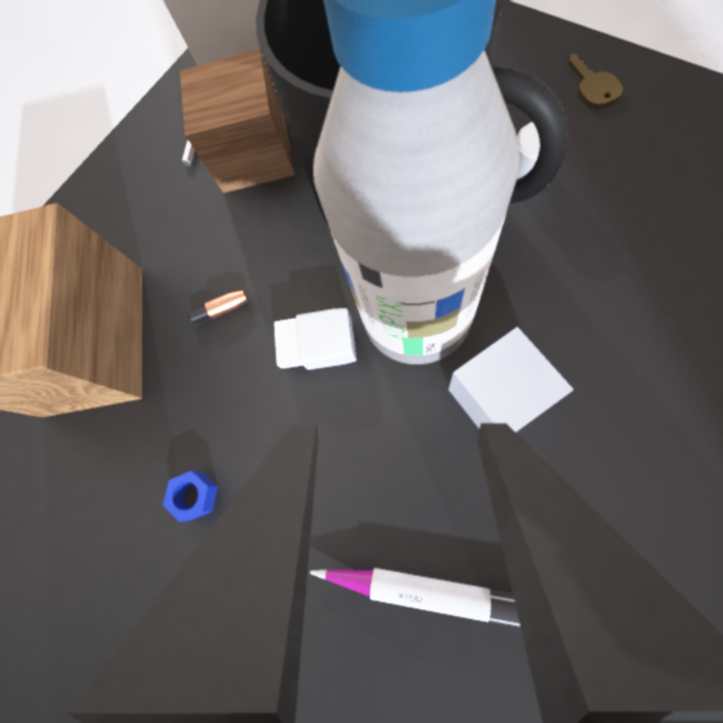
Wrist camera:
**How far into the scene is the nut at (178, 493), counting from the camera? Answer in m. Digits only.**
0.201

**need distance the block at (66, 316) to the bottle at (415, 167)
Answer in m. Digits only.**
0.162

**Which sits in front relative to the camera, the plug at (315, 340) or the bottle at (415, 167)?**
bottle

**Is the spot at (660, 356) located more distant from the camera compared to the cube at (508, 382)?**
Yes.

